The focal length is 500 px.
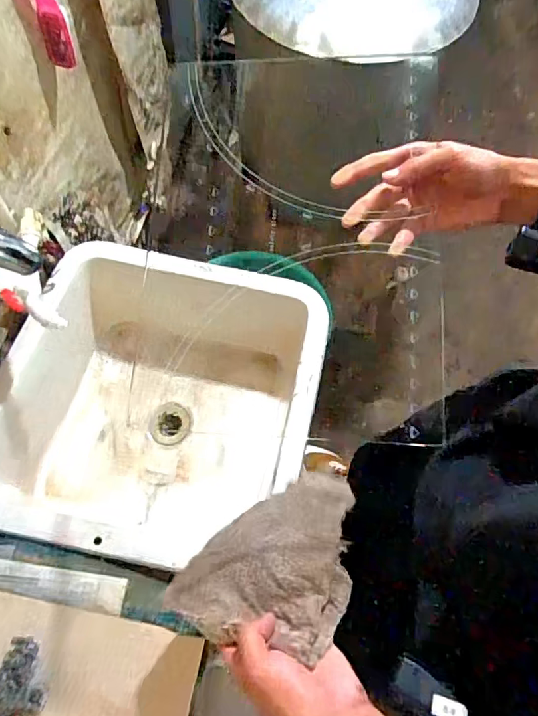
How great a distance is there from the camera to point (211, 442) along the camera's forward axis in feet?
2.917

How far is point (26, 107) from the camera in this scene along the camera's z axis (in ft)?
2.361

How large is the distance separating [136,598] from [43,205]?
61.3cm

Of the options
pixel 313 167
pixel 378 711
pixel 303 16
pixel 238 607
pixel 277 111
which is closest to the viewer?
pixel 378 711

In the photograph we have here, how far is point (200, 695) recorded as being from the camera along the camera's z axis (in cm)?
56.5

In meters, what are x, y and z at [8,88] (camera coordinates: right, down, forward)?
(-0.354, -0.369, 0.669)

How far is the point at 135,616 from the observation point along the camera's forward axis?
0.584 meters

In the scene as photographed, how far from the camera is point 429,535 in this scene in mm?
458

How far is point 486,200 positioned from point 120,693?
0.589 m

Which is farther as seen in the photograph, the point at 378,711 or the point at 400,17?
the point at 400,17

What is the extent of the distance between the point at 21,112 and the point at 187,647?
732mm

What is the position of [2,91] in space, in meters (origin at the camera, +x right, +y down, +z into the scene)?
(-0.355, -0.357, 0.657)

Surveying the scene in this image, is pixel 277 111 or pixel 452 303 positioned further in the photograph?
pixel 452 303

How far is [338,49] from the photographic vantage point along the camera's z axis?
0.775 m

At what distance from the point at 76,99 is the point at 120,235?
0.384m

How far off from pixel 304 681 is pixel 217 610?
3.59 inches

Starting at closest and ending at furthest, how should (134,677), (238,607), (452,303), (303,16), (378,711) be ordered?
(378,711), (238,607), (134,677), (303,16), (452,303)

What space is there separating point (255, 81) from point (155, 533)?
812 millimetres

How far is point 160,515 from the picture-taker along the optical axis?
82.4 centimetres

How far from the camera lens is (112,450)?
0.854 meters

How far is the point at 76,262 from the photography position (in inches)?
32.20

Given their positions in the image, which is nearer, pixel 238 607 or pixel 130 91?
pixel 238 607

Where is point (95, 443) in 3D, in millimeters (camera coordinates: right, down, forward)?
(-292, 142, 869)
